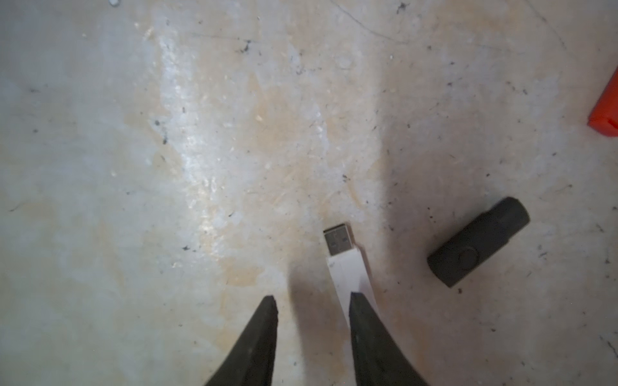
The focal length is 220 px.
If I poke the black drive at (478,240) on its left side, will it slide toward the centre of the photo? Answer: no
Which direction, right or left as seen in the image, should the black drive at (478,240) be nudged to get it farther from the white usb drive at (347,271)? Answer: right
